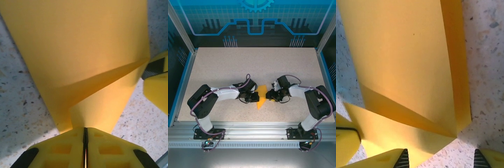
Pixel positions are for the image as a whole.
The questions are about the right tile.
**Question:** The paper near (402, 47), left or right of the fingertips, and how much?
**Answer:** Left 1.9 cm

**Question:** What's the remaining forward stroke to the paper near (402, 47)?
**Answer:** 2.6 cm

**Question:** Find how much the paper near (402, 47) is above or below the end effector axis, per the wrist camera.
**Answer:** Up 4.6 cm

